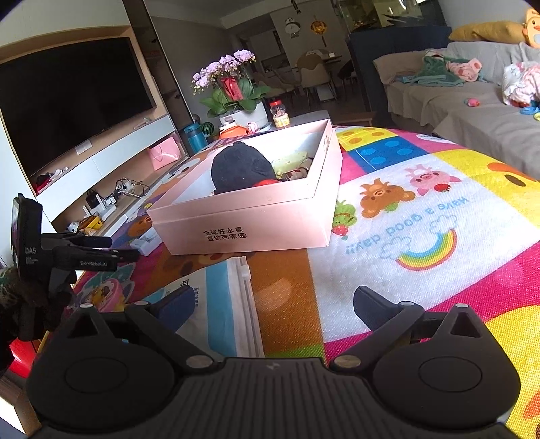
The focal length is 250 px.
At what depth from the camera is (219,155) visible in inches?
11.39

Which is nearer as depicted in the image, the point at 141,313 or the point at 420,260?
the point at 141,313

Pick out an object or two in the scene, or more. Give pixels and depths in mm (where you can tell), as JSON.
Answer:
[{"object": "pink box", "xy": [243, 216], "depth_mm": 224}, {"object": "zip-seal plastic bag", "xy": [216, 304]}]

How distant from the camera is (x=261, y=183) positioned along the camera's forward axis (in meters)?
0.260

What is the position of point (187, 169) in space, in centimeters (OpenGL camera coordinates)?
(-20.9, 14.3, -57.6)

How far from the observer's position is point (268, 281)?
8.26 inches

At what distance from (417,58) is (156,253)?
2055mm

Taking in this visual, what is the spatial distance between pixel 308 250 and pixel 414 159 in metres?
0.190

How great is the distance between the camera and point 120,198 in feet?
6.410

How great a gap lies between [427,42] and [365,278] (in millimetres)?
2264

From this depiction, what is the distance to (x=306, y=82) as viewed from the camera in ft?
11.076

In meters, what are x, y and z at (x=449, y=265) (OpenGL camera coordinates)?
(0.125, -0.026, -0.146)

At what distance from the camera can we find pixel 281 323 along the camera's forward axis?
170 mm

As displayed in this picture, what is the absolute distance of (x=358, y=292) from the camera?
0.391 feet

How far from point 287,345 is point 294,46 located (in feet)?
19.972

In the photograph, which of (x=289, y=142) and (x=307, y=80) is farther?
(x=307, y=80)

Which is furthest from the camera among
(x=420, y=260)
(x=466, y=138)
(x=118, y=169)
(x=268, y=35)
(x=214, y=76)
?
(x=268, y=35)

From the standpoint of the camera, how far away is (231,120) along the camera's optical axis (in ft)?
4.021
